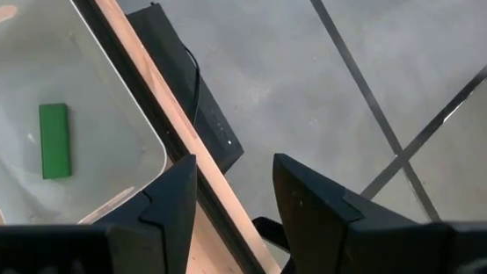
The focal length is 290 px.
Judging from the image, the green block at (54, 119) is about 8 centimeters long.
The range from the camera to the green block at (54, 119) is 29 centimeters.
